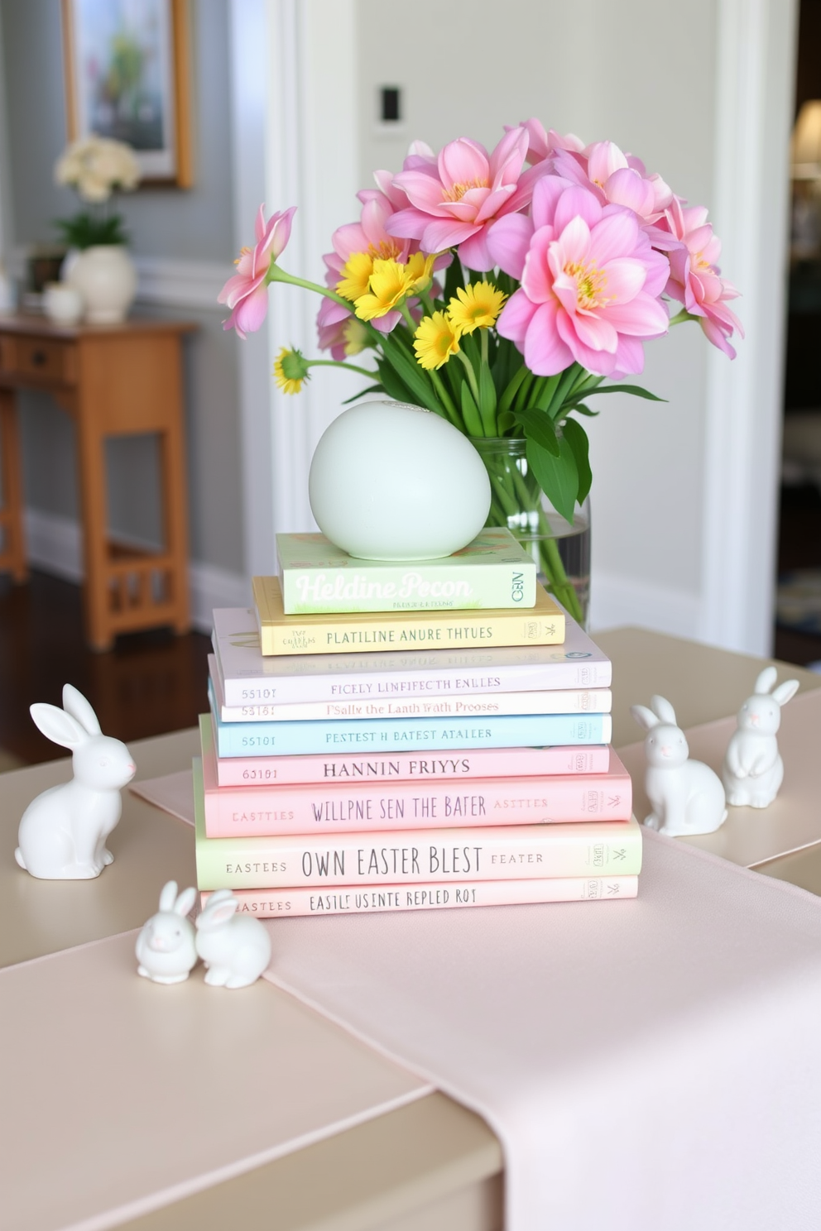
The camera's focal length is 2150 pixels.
**Question:** At what distance from the camera does the flower bouquet at (504, 300) appear?
**Answer:** It's 1.210 meters away.

**Question:** Which thing is bigger actually, the pink book at (429, 895) or the yellow book at (401, 627)?
**Answer:** The pink book, at its longest.

**Question:** Work out how long the white book at (396, 670) is.
**Answer:** It's about 0.204 meters long.

**Question:** How far from the camera would you say the white book at (396, 670) is?
**Answer:** I'd estimate 1.114 meters.

**Question:** How long is it, the light blue book at (408, 733)?
**Answer:** I make the light blue book at (408, 733) about 0.204 meters.

**Question:** Between the green book at (405, 580) and the pink book at (429, 895), what's the distance?
**Answer:** They're about 0.167 meters apart.

**Question:** Exceeds 0.5 meters in width: the flower bouquet at (504, 300)?
**Answer:** no

**Question:** Can u tell how long the green book at (405, 580) is
**Answer:** 0.135 meters or so.

